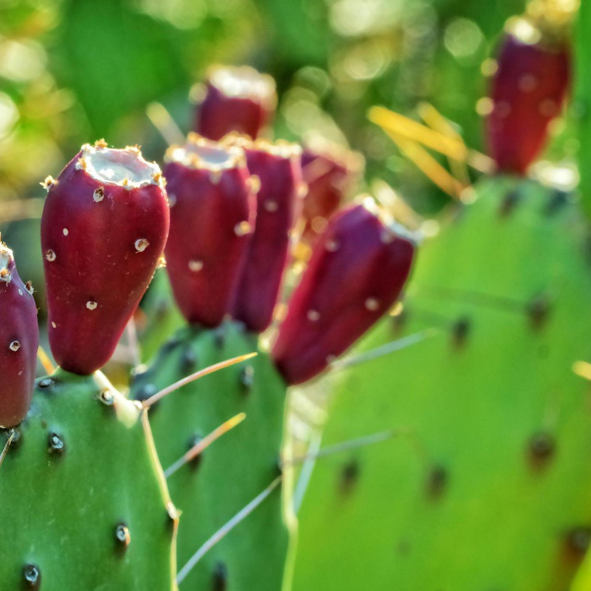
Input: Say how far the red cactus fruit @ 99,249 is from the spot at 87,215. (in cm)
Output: It comes to 1.0 cm.
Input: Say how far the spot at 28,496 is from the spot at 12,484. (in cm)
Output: It comes to 0.6 cm.
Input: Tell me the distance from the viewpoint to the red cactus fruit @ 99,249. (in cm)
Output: 37.1 cm, roughly.
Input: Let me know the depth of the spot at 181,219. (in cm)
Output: It's about 45.3 cm away.
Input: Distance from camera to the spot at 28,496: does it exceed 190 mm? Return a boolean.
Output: True
